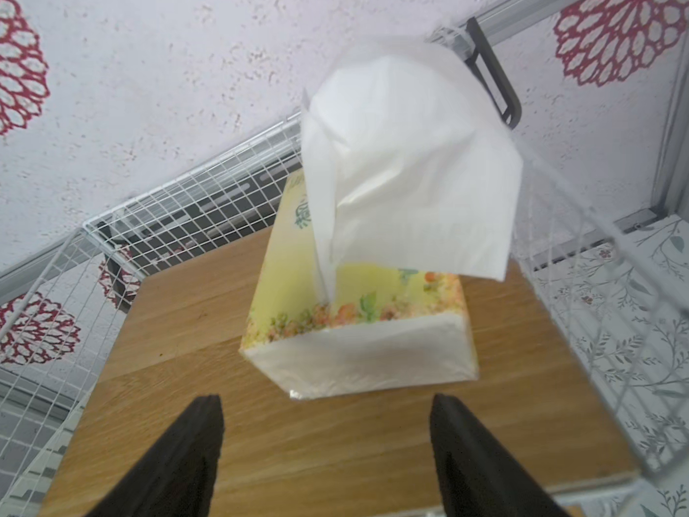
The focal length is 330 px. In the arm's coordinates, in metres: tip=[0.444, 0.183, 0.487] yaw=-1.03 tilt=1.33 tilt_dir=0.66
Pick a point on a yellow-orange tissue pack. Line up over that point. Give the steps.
Yellow-orange tissue pack: pixel (389, 336)
Spot straight below the gripper: (391, 475)
Offset right in the picture ≈ 0.018 m
Offset up in the picture ≈ 0.029 m
Picture right, in the arm's axes = (cos(yaw), sin(yaw)) = (cos(-1.03), sin(-1.03)) = (0.515, -0.857)
Picture up, in the arm's axes = (-sin(yaw), cos(yaw)) = (0.857, 0.515)
Move = offset right × picture right + offset up × picture up = 0.018 × (0.515, -0.857) + 0.029 × (0.857, 0.515) = (0.034, 0.000) m
New position = tip + move = (0.444, 0.183) + (0.034, 0.000) = (0.478, 0.183) m
Length of the move = √(0.034² + 0.000²) = 0.034 m
Already lined up (within 0.02 m)? 0.034 ≥ 0.02, so no
